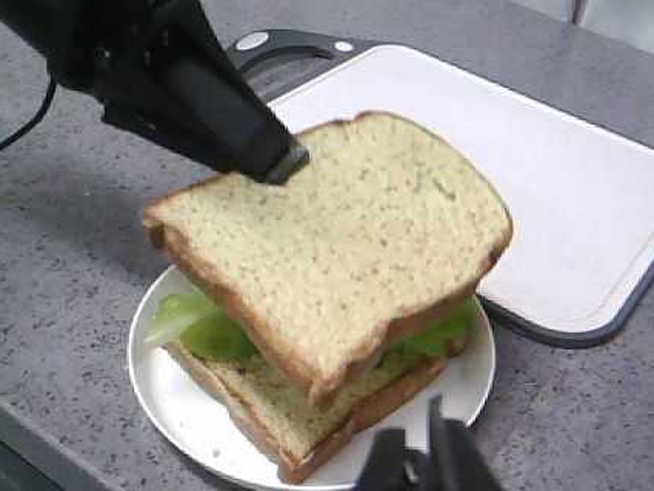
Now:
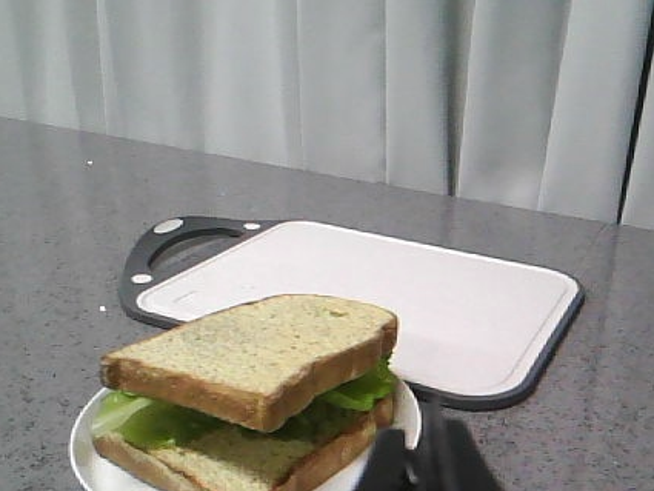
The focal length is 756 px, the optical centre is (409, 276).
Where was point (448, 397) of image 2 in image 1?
[528, 328]
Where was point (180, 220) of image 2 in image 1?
[266, 34]
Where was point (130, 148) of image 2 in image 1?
out of view
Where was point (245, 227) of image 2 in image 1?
[336, 46]
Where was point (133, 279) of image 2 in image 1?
hidden
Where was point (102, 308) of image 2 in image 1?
hidden
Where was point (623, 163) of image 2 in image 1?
out of view
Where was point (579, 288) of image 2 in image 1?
out of view
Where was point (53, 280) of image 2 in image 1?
hidden
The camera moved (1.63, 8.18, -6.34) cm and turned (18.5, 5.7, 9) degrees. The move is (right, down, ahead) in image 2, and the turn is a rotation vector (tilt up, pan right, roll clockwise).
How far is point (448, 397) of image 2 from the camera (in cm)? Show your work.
In image 1: (528, 328)
Lens distortion: small
Corrected for the turn = (528, 328) rotated by (-18.5, -5.7, -9) degrees = (485, 570)
Parallax in y = 570 - 397 = 173 px
Pixels from centre = 570 - 276 = 294 px
Depth = (focal length * move down - pixels from centre * move ahead) / parallax = (756 * 8.18 - 294 * (-6.34)) / 173 = (6184.08 - (-1863.96)) / 173 = 8048.04 / 173 = 46.5 cm
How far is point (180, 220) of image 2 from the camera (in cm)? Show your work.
In image 1: (266, 34)
Lens distortion: small
Corrected for the turn = (266, 34) rotated by (-18.5, -5.7, -9) degrees = (177, 313)
Parallax in y = 313 - 220 = 93 px
Pixels from centre = 313 - 276 = 37 px
Depth = (focal length * move down - pixels from centre * move ahead) / parallax = (756 * 8.18 - 37 * (-6.34)) / 93 = (6184.08 - (-234.58)) / 93 = 6418.66 / 93 = 69.0 cm
